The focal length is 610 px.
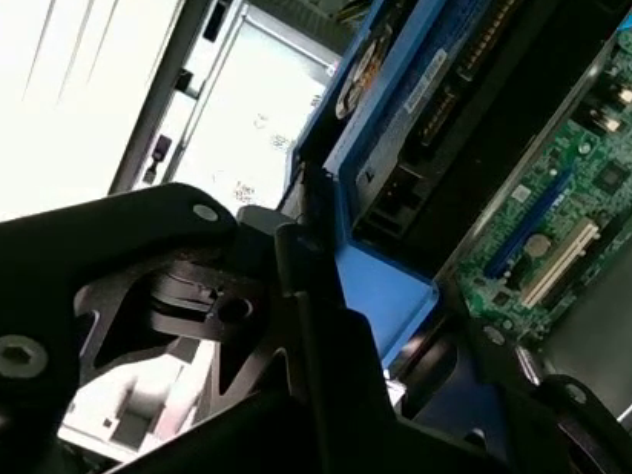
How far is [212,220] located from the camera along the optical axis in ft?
0.348

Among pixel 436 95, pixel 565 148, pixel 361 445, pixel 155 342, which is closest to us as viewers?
pixel 361 445

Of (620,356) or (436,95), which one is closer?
(436,95)

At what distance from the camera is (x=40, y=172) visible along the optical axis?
19.48 inches

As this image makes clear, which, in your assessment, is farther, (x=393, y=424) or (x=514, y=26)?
(x=514, y=26)

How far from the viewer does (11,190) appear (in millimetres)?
503

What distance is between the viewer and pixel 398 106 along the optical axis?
0.142 m

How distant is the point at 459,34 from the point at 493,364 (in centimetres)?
6.7

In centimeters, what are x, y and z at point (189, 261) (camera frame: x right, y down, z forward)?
(-2.1, 0.4, 10.1)

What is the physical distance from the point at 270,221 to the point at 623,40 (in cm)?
38.6

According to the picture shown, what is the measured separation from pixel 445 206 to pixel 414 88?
0.028 meters

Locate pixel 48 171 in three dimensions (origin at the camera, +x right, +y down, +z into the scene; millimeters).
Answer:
(-214, -52, 495)

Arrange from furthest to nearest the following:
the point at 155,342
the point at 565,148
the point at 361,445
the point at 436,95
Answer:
the point at 565,148, the point at 436,95, the point at 155,342, the point at 361,445

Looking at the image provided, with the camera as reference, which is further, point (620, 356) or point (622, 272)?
point (622, 272)

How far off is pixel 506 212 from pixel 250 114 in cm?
24.9

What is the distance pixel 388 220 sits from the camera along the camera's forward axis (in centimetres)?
13.4

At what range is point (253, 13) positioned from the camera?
287 mm

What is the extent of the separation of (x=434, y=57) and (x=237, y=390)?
3.22 inches

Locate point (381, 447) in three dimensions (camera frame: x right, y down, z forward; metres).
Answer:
(0.008, 0.026, 0.074)

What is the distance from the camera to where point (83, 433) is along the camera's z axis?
0.616 metres

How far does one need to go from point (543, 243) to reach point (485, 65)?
387 millimetres

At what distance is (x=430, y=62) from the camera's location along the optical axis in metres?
0.135

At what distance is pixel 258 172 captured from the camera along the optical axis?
1.051ft
